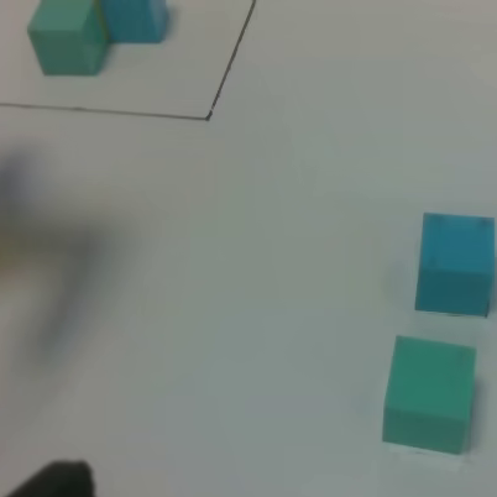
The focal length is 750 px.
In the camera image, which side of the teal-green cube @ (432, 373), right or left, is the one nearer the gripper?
left
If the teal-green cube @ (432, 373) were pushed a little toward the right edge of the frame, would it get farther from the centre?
yes
